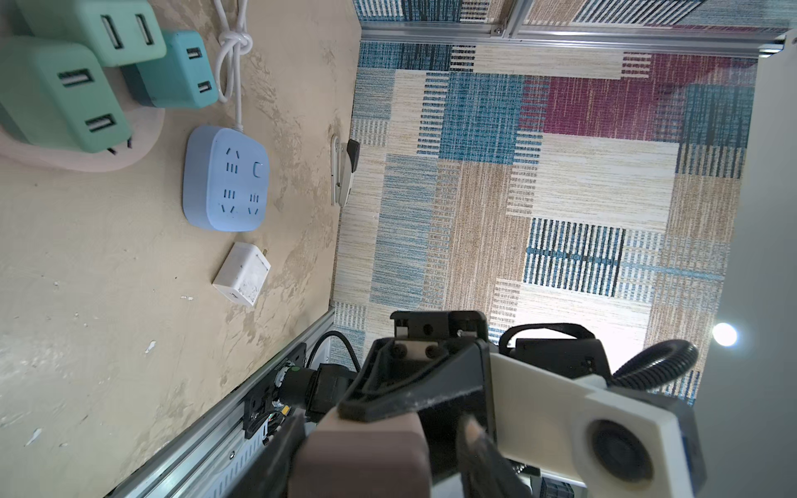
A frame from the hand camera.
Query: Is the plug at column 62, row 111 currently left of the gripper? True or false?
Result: true
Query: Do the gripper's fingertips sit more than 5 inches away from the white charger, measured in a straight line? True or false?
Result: true
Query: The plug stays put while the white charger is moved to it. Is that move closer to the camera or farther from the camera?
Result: closer
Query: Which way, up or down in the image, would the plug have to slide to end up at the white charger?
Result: down
